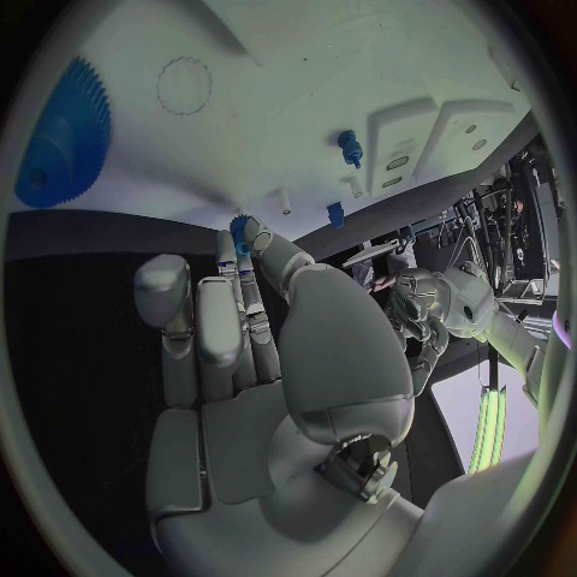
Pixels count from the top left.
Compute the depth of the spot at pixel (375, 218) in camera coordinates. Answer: approx. 30.5cm
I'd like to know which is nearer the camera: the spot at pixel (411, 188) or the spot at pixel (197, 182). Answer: the spot at pixel (197, 182)
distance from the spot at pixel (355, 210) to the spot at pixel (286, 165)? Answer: approx. 16.6cm
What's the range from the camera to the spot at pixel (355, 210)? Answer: approx. 23.0cm
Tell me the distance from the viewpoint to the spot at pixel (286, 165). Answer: approx. 10.8cm
